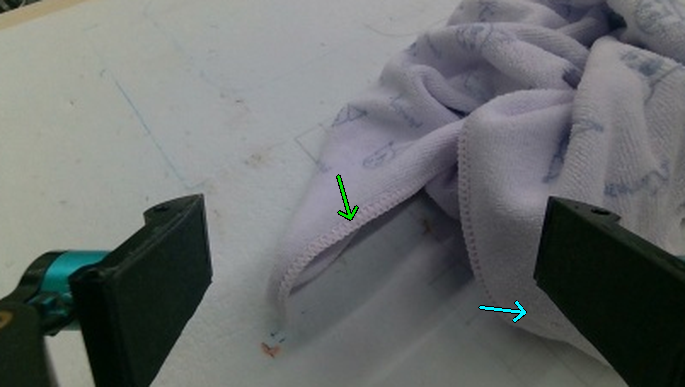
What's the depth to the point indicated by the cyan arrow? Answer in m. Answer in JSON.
{"result_m": 0.141}

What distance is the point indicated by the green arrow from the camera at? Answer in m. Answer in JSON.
{"result_m": 0.150}

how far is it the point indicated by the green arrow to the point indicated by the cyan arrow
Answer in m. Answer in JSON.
{"result_m": 0.075}

